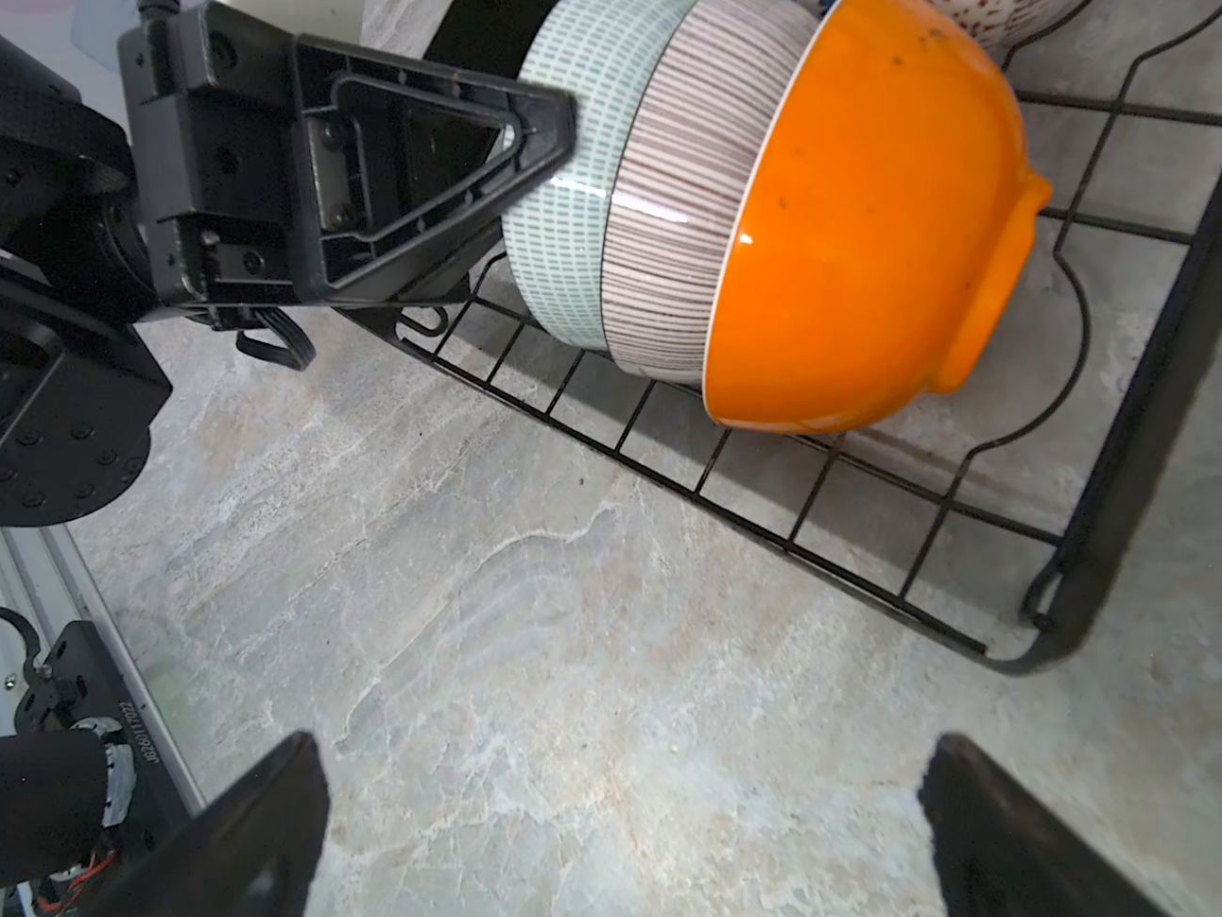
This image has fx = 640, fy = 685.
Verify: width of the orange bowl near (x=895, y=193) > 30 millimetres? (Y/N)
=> Y
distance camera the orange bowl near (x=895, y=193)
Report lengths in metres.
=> 0.144 metres
